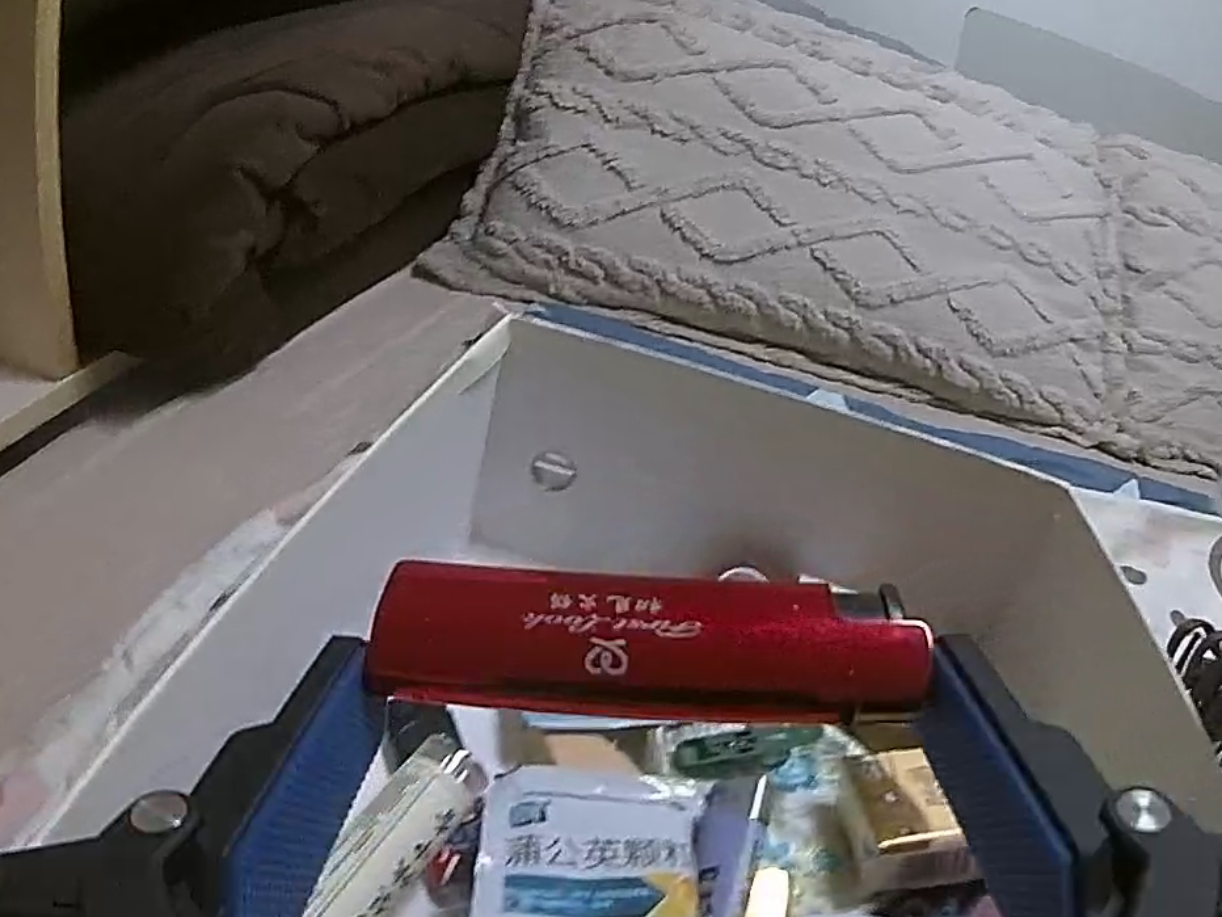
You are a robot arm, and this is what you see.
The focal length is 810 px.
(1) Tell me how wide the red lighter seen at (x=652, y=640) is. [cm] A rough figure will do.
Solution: 2 cm
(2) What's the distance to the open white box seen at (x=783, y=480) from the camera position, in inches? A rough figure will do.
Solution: 13 in
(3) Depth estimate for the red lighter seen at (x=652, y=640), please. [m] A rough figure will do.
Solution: 0.10 m
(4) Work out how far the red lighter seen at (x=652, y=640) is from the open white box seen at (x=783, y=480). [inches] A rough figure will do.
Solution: 10 in
